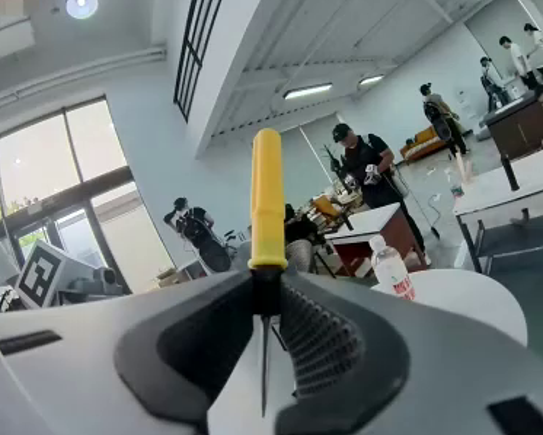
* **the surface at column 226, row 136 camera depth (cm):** 410.9
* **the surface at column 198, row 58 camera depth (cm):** 223.2
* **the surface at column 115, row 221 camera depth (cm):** 336.3
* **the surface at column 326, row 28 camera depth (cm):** 210.2
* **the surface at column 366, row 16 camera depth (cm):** 215.9
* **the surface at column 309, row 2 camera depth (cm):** 158.9
